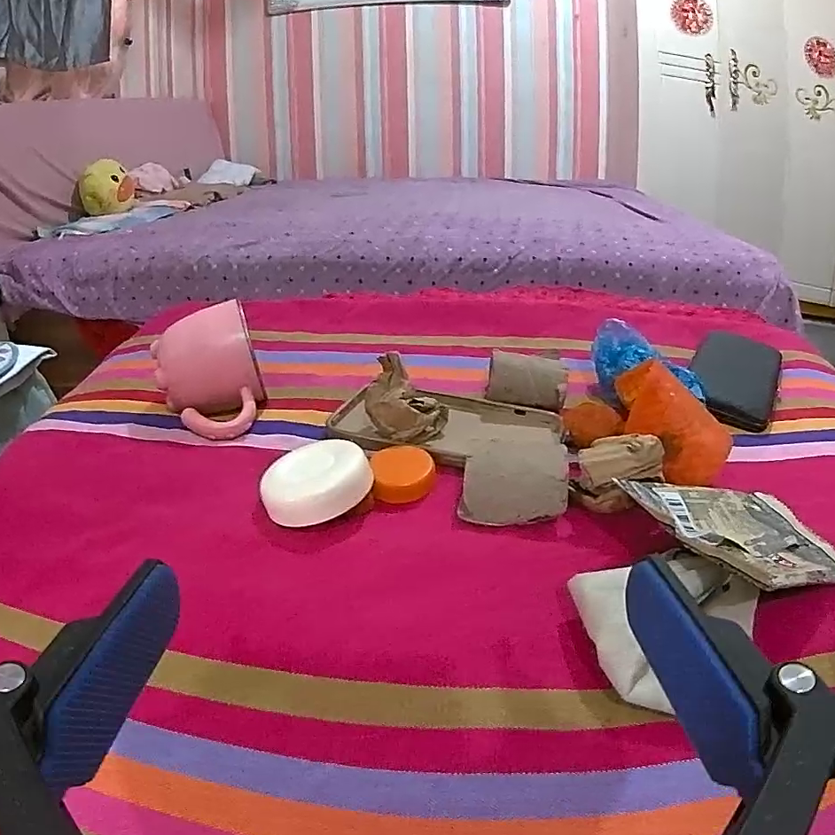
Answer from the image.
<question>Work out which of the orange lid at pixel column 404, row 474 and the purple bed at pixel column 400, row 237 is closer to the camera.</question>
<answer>Pretty sure it's the orange lid.</answer>
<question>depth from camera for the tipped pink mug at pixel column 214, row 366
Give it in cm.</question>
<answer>The camera is 35.7 cm from the tipped pink mug at pixel column 214, row 366.</answer>
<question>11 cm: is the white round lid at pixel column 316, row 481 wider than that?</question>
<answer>No.</answer>
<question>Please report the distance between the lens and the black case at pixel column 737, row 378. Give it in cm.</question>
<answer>About 38.5 cm from the camera.</answer>
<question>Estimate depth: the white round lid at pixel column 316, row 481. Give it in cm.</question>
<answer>27.4 cm.</answer>
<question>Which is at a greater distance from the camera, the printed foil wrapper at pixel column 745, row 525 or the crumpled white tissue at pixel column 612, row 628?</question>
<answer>The printed foil wrapper is more distant.</answer>
